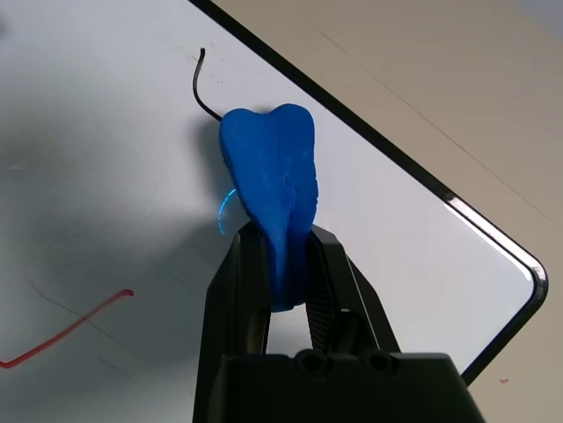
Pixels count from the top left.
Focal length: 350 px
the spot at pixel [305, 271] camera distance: 118 mm
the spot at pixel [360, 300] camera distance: 89 mm
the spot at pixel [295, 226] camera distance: 122 mm
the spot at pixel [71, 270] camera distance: 179 mm
